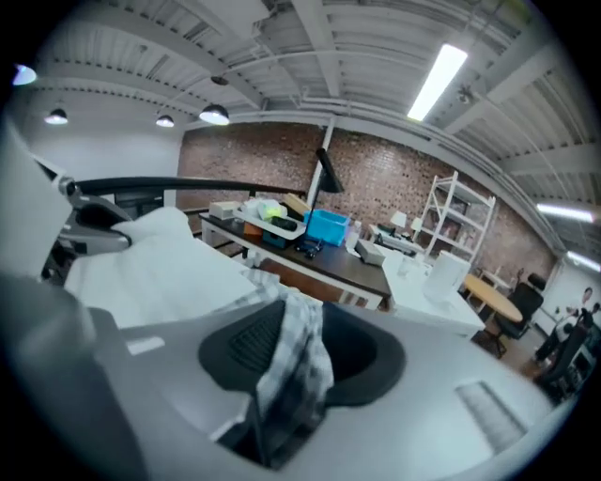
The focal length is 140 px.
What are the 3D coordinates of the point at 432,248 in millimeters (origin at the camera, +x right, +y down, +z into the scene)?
(2420, 268, 2081)

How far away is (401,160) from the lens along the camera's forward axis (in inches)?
81.92

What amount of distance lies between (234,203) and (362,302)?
173.6 cm

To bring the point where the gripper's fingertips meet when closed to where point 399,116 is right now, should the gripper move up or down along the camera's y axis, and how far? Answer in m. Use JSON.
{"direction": "up", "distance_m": 1.813}

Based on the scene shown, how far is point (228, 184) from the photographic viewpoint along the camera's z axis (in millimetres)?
1065

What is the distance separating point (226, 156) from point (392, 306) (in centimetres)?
453.1

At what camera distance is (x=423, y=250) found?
1.686 m

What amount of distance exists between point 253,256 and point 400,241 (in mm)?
1981

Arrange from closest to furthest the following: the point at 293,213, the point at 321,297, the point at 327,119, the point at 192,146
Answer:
1. the point at 293,213
2. the point at 321,297
3. the point at 327,119
4. the point at 192,146

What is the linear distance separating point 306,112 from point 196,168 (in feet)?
13.311

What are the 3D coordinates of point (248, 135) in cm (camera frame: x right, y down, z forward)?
(-135.8, -248.4, 303.5)

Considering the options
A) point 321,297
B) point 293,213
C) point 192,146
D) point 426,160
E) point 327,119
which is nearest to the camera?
point 293,213

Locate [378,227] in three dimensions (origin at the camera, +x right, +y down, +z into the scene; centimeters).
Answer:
(124.8, -10.2, 214.2)

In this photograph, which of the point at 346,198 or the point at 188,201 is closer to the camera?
the point at 346,198

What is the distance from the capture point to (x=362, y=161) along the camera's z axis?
2.336 m

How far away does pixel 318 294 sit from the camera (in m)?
1.570

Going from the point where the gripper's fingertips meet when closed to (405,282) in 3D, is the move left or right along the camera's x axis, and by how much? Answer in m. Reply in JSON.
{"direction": "right", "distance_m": 0.553}

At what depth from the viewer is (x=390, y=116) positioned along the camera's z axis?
164.8 cm

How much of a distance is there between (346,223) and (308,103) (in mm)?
2545

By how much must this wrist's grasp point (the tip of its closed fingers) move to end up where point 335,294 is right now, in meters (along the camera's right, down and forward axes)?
(0.414, 0.682, 1.515)

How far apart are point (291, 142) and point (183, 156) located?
4742mm

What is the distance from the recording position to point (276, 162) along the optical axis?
9.632 ft

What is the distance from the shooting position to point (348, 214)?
2634mm

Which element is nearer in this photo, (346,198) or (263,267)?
(263,267)

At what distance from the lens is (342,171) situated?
250.7cm

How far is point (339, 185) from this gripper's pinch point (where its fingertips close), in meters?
0.717
